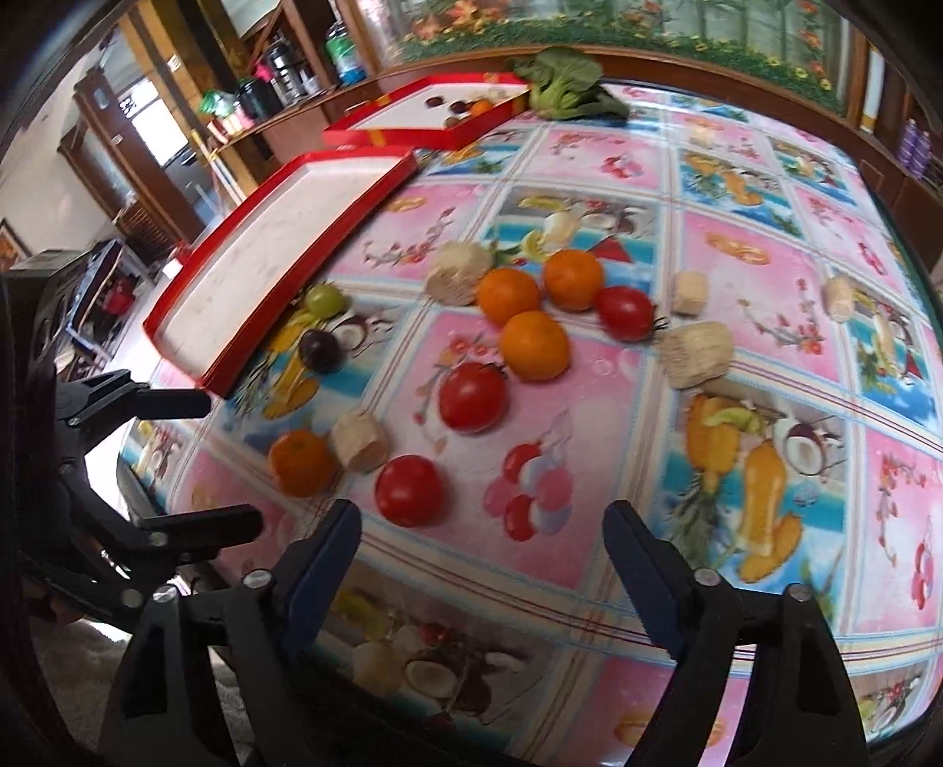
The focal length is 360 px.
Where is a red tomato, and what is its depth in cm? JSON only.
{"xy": [407, 491], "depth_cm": 14.8}
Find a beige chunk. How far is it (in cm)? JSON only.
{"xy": [695, 353], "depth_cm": 15.0}
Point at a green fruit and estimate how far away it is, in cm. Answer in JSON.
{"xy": [325, 302], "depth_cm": 22.8}
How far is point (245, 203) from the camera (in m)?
0.32
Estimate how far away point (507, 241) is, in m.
0.24
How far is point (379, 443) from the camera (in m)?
0.17
